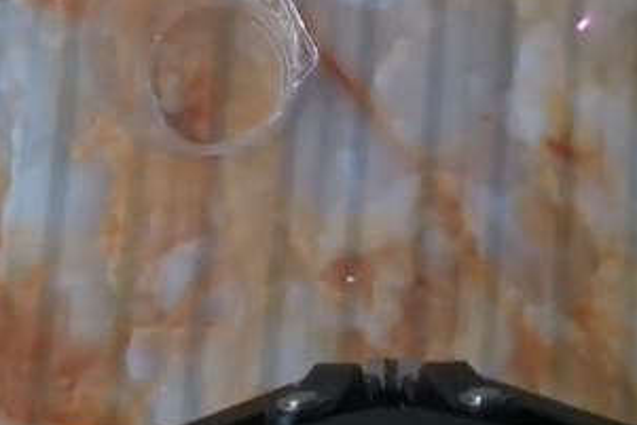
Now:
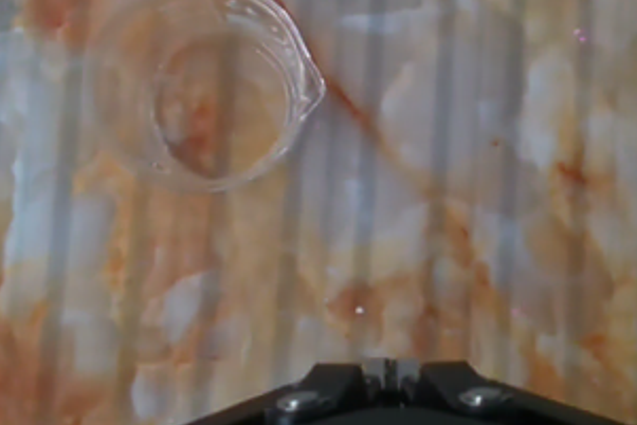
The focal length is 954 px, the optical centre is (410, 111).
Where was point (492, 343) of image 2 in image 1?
[479, 313]
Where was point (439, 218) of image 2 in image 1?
[429, 191]
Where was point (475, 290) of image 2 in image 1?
[463, 261]
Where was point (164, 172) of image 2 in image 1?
[160, 139]
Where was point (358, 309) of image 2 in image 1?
[349, 278]
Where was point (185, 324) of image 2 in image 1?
[179, 290]
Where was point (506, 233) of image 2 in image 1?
[495, 206]
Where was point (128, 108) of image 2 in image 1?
[124, 78]
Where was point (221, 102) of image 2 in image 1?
[216, 73]
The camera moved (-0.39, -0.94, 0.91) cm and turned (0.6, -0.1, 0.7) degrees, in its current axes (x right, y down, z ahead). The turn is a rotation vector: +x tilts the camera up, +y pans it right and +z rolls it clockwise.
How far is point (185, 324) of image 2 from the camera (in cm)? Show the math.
Match in image 1: (179, 290)
Lens distortion: small
With the camera's turn undone = (179, 290) rotated by (-0.6, 0.1, -0.7) degrees = (183, 303)
Shift in y = 303 - 324 = -21 px
Pixels from centre = 303 - 111 = 192 px
Depth = (focal length * move down - pixels from centre * move ahead) / shift = (954 * (-0.94) - 192 * 0.91) / (-21) = (-896.76 - 174.72) / (-21) = -1071.48 / (-21) = 51.0 cm
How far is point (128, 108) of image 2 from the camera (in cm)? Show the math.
Match in image 1: (124, 78)
Lens distortion: small
With the camera's turn undone = (124, 78) rotated by (-0.6, 0.1, -0.7) degrees = (126, 91)
Shift in y = 91 - 108 = -17 px
Pixels from centre = 91 - 111 = -20 px
Depth = (focal length * move down - pixels from centre * move ahead) / shift = (954 * (-0.94) - (-20) * 0.91) / (-17) = (-896.76 - (-18.2)) / (-17) = -878.56 / (-17) = 51.7 cm
